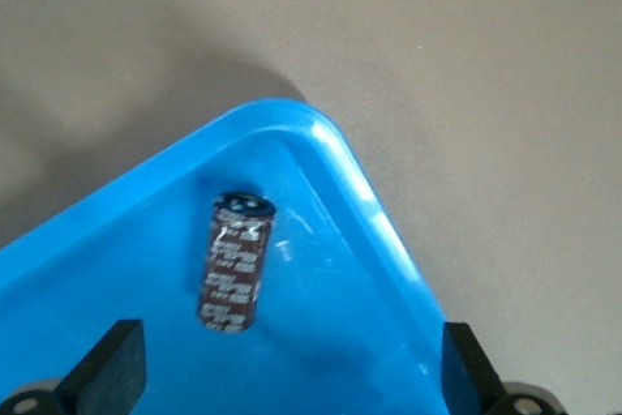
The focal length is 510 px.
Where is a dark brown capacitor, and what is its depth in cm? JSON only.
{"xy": [234, 264], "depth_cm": 22.8}
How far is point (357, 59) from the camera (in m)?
0.243
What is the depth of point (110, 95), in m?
0.221
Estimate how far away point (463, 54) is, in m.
0.255
